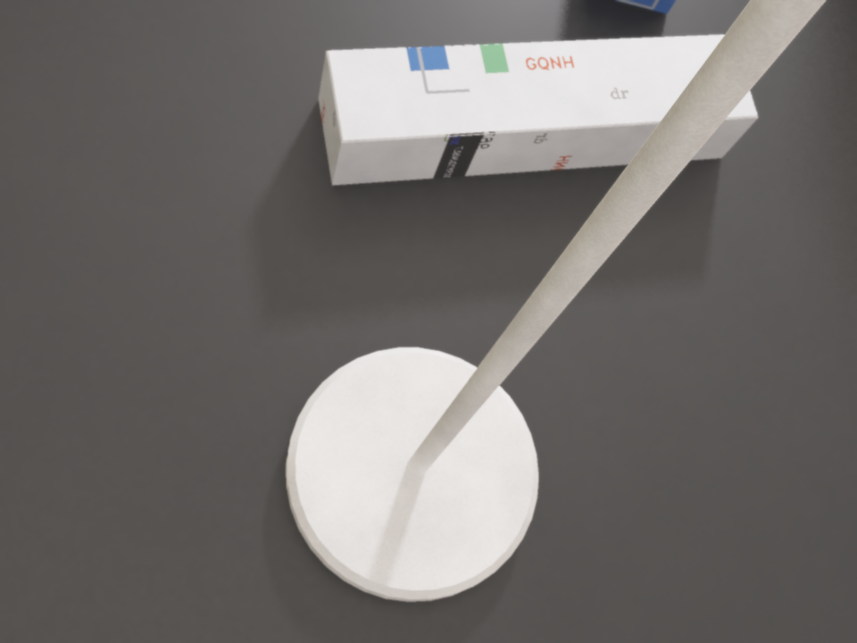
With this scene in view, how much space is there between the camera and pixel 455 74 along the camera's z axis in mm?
456

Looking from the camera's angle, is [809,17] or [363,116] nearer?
[809,17]

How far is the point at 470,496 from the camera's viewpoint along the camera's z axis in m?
0.42

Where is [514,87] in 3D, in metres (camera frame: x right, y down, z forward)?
(0.038, -0.102, 0.460)

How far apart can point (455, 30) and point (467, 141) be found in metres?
0.09

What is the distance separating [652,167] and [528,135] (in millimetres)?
278

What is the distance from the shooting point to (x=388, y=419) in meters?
0.42

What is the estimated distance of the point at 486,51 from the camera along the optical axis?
464 mm

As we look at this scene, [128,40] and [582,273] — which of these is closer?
[582,273]

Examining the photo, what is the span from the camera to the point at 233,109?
47.5cm

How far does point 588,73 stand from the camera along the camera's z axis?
1.540 ft

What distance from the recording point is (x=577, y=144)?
1.552 ft

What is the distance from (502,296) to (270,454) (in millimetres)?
123

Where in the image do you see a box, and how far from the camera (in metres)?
(507, 106), 0.455 metres

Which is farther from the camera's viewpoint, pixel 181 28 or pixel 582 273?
pixel 181 28

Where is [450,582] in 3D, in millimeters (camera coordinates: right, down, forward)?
(8, 100, 405)

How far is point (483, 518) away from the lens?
0.42m

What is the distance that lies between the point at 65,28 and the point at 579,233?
1.114ft
